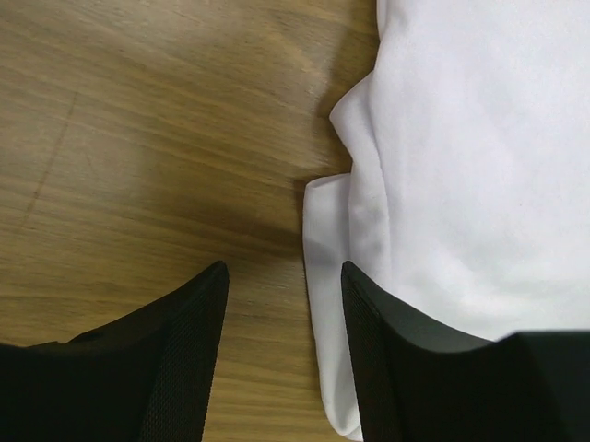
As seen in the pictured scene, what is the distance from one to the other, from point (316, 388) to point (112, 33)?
0.182 meters

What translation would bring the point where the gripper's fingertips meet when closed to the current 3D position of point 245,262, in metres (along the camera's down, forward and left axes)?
(-0.003, 0.004, 0.015)

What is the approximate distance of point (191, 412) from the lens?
102 mm

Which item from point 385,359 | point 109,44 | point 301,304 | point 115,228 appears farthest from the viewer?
point 301,304

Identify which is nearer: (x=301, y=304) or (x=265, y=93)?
(x=265, y=93)

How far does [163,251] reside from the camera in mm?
142

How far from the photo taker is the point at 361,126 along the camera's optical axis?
0.130 metres

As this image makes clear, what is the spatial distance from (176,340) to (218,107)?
0.260 ft

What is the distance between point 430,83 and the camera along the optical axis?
13.7 centimetres

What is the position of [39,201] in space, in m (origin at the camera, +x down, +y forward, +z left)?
(-0.008, 0.124, 0.090)

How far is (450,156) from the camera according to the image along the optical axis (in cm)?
15.1

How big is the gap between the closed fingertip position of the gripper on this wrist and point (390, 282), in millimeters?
50

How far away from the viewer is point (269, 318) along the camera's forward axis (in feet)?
0.549

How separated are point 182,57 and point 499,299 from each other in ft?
0.635

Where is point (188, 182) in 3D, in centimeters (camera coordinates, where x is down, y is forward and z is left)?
(-1.6, 13.4, 4.0)

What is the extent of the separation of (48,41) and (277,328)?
138mm

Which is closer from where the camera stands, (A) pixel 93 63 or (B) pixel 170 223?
(A) pixel 93 63

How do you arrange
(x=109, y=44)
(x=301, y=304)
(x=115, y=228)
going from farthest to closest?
(x=301, y=304) → (x=115, y=228) → (x=109, y=44)

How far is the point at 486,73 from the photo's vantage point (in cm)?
14.5

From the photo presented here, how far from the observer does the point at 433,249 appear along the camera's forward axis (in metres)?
0.165

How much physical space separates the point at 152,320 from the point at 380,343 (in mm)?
54

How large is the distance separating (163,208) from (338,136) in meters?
0.072

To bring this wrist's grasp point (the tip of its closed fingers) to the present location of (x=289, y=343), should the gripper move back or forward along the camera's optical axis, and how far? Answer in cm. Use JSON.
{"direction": "forward", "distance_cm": 2.7}

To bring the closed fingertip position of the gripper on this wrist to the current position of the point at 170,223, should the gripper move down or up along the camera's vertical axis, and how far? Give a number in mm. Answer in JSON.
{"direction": "up", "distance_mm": 20}

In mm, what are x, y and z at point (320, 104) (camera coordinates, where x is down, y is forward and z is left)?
(-45, 134, -9)

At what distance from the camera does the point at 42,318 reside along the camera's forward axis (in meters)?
0.142

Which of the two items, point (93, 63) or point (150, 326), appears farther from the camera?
point (93, 63)
